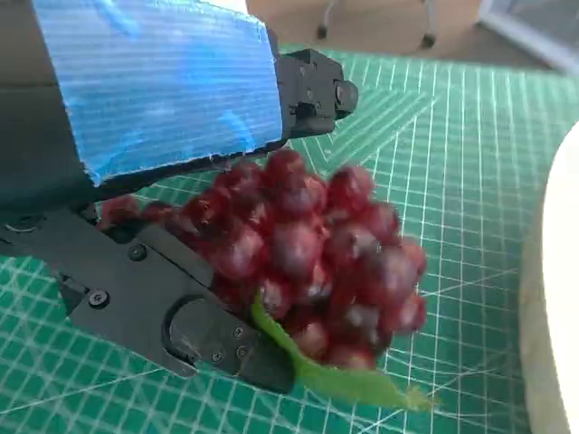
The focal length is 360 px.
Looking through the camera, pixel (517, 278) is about 164 mm away.
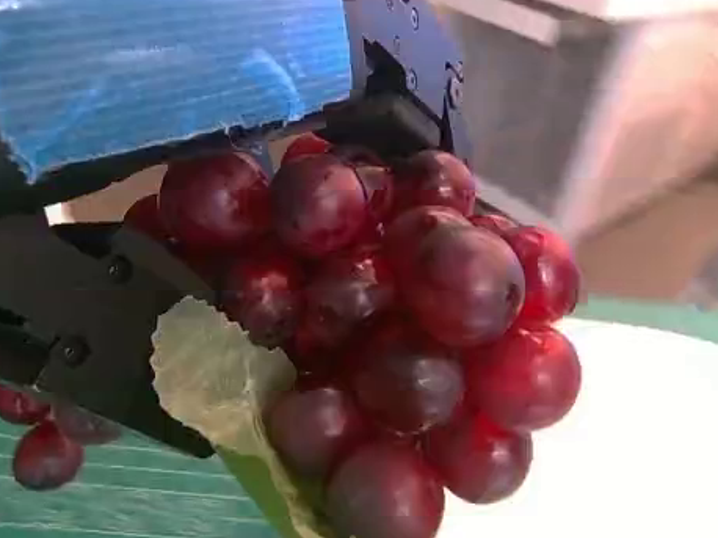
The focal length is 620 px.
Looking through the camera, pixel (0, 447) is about 273 mm away.
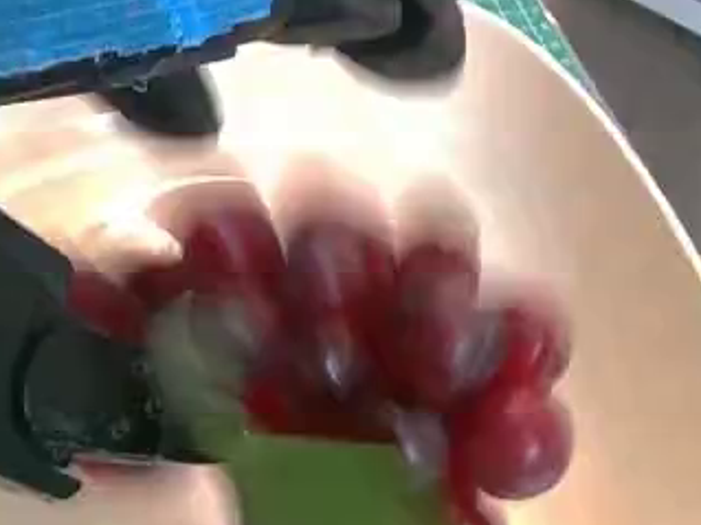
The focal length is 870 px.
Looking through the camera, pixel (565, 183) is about 281 mm away.
